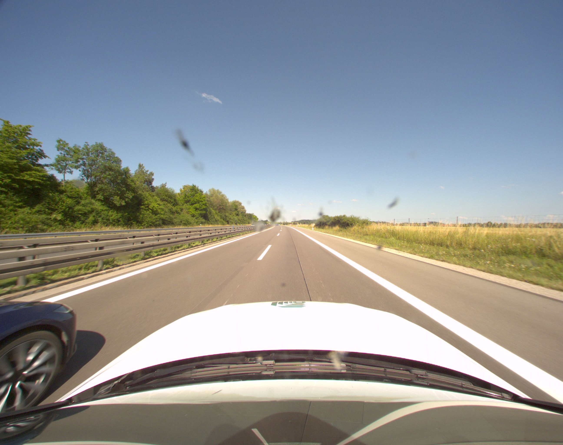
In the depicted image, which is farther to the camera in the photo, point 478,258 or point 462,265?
point 478,258

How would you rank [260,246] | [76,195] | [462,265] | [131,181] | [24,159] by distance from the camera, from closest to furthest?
1. [462,265]
2. [260,246]
3. [24,159]
4. [76,195]
5. [131,181]

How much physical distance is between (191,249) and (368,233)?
17347 mm

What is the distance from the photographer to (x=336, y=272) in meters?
6.38

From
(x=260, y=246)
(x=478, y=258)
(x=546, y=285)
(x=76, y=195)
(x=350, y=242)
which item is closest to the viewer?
(x=546, y=285)

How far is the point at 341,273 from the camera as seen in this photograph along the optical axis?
6284 millimetres

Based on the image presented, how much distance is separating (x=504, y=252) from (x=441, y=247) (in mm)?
2747

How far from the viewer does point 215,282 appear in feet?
18.0

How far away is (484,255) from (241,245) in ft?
42.4

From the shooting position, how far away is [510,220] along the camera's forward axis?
32.7ft

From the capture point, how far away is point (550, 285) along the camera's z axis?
5131 mm

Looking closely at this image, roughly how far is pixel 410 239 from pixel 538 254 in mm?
7219

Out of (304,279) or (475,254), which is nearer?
(304,279)

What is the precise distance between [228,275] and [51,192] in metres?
29.3

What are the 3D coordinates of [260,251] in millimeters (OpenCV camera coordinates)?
(-1358, 1627, 11503)

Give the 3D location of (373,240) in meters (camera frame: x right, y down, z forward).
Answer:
(7.91, 1.68, 19.00)

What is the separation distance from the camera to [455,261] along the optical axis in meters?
8.15

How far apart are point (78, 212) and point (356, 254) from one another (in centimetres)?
3144

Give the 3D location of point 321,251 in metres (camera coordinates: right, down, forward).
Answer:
(1.92, 1.59, 11.23)

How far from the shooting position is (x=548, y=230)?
837 cm

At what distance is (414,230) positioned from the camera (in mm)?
15160

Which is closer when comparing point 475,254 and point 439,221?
point 475,254

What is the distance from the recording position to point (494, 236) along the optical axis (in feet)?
31.1
